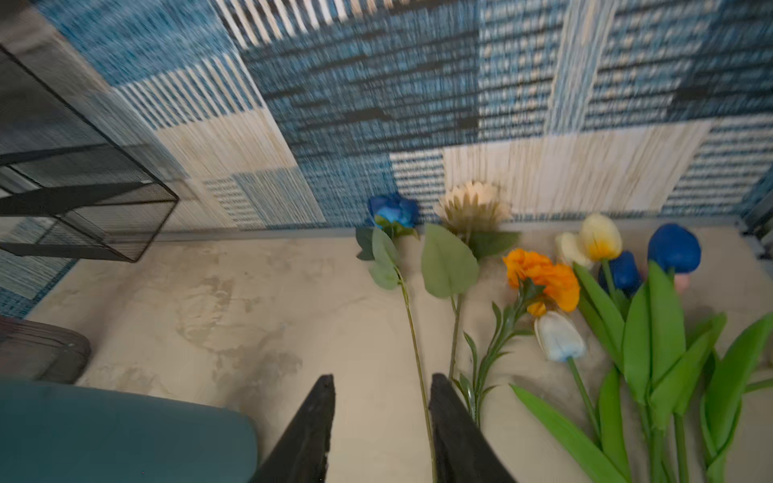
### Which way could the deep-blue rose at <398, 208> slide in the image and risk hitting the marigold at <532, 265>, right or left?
right

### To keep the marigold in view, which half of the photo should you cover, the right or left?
left

